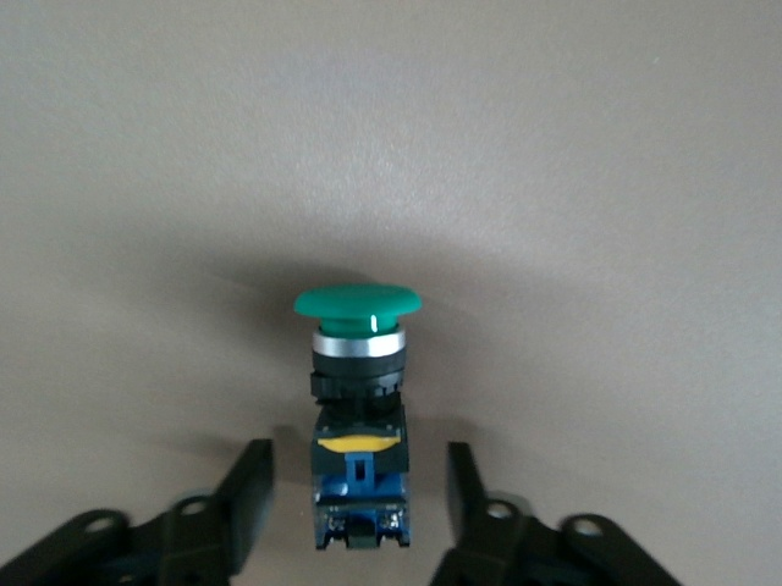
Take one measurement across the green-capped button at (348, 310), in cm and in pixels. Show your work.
Actual size ≈ 3.7 cm
Endpoints: (295, 310), (416, 310)
Apparent size = 416 - 295 = 121 px
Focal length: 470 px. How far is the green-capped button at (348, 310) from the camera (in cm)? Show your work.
Distance = focal length × actual size / apparent size = 470 × 3.7 / 121 = 14.4 cm
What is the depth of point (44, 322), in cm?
16.3
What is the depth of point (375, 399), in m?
0.14
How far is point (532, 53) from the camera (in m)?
0.16
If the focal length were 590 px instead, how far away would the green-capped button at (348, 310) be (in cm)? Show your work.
Distance = focal length × actual size / apparent size = 590 × 3.7 / 121 = 18.0 cm
